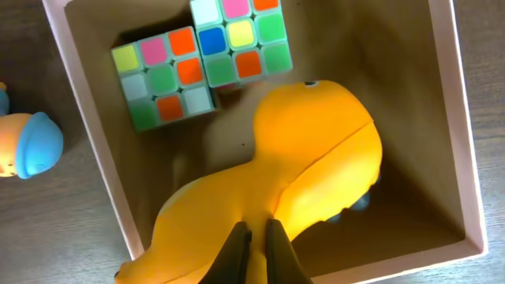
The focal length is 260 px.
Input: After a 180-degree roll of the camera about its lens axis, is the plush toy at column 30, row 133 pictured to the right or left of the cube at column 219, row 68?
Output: right
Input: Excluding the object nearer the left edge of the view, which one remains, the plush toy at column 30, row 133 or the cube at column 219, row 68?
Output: the cube
